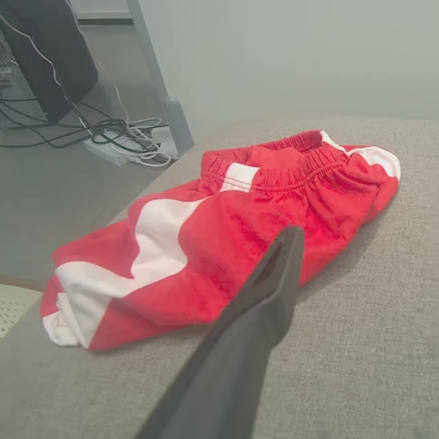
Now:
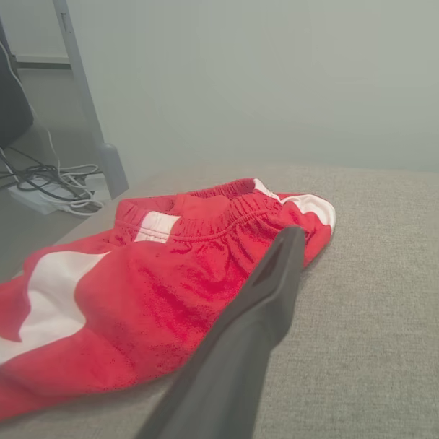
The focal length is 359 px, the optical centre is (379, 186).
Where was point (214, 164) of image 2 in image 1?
[276, 116]
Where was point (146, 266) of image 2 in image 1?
[237, 213]
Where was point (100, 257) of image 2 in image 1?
[195, 204]
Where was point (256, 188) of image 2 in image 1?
[323, 140]
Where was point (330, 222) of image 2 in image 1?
[396, 174]
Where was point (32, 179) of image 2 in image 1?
[104, 132]
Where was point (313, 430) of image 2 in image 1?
[394, 365]
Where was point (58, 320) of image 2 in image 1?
[163, 260]
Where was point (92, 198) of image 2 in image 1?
[158, 150]
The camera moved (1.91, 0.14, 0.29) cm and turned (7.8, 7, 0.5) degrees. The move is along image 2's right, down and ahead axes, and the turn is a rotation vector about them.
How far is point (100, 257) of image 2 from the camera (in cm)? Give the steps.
Match in image 1: (195, 204)
Lens distortion: too large to triangulate
Depth ~ 20.9 cm
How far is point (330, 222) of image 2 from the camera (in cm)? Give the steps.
Match in image 1: (396, 174)
Lens distortion: small
Corrected for the turn = (396, 174) rotated by (-7.8, -7, -0.5) degrees = (352, 223)
Disparity in x = 352 - 330 = 22 px
Pixels from centre = 352 - 379 = -27 px
Depth = (focal length * move right - pixels from centre * move ahead) / disparity = (359 * 1.91 - (-27) * 0.29) / 22 = (685.69 - (-7.83)) / 22 = 693.52 / 22 = 31.5 cm
